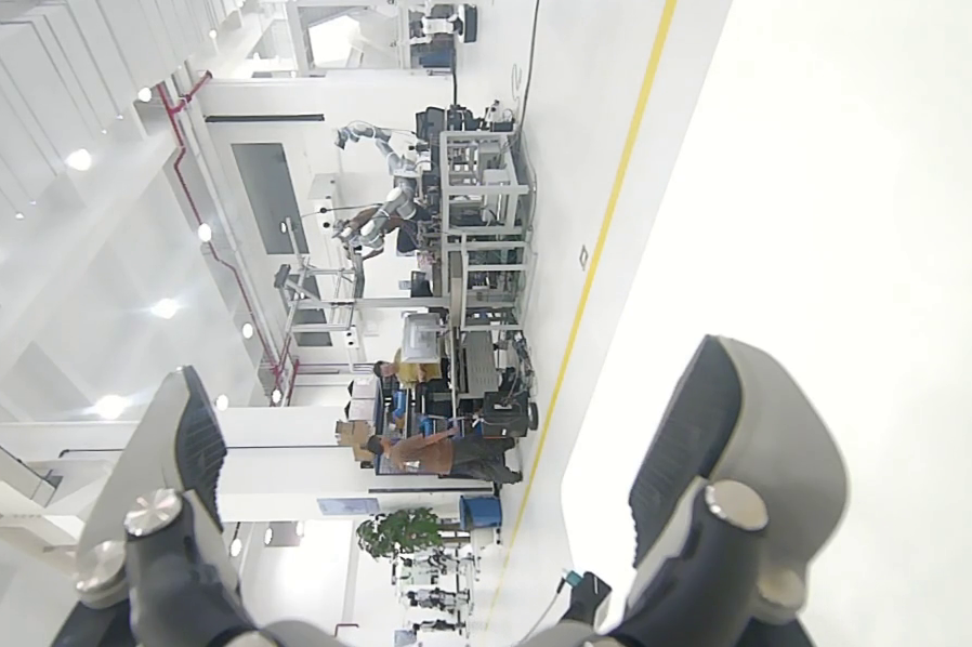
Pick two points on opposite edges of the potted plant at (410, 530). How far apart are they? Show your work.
True size ≈ 109.4 cm
Edges: (359, 541), (441, 524)
Size in the image = √((441 − 359)² + (541 − 524)²) = 84 px
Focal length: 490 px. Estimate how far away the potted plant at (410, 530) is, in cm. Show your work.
Depth = focal length × true size / size in the image = 490 × 109.4 / 84 = 638.2 cm
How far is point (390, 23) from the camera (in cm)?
641.8
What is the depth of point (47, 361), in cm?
507.9
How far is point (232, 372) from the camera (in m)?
7.751
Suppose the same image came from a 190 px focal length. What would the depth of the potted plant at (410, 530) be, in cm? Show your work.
Depth = focal length × true size / size in the image = 190 × 109.4 / 84 = 247.5 cm
